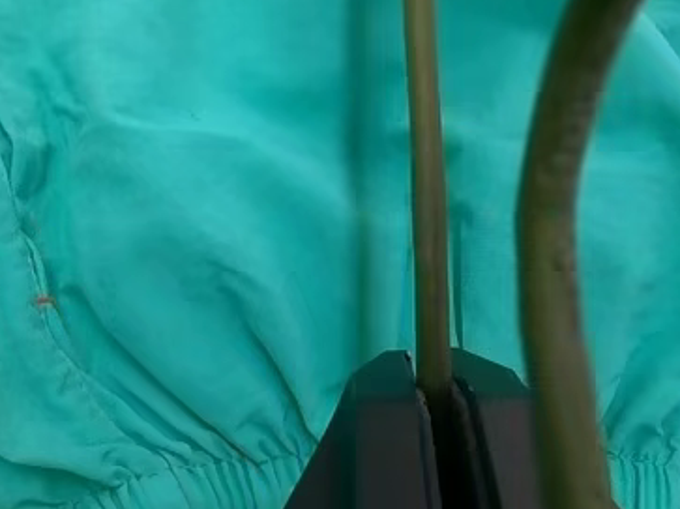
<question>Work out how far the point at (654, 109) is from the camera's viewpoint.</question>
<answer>162 mm</answer>
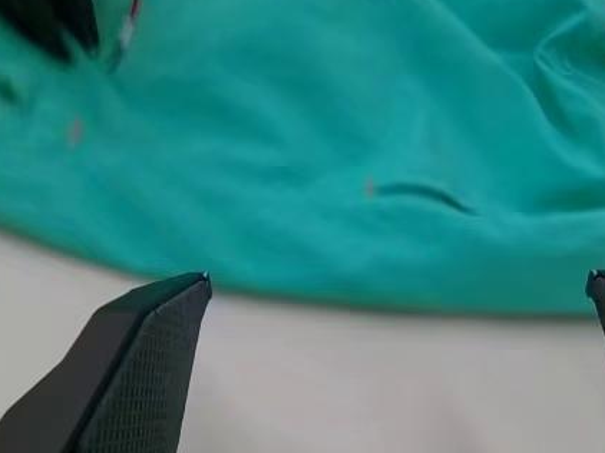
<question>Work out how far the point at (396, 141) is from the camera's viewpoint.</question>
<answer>214 mm</answer>
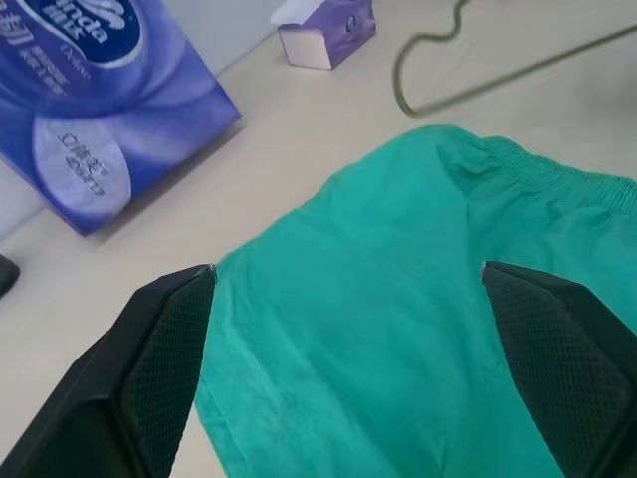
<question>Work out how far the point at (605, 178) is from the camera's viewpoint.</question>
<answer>290 mm</answer>
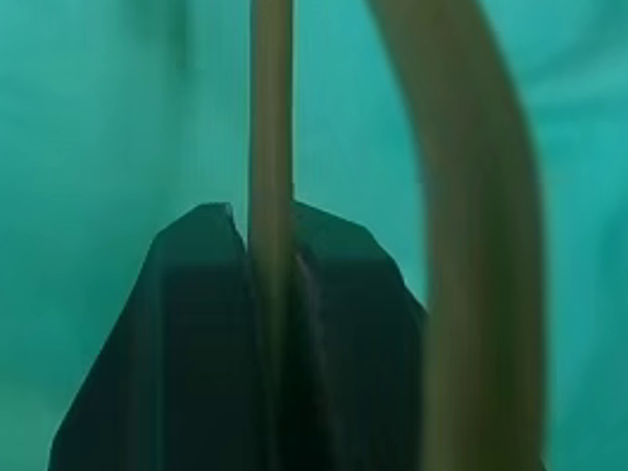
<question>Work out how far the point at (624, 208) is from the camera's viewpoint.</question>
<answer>166 mm</answer>
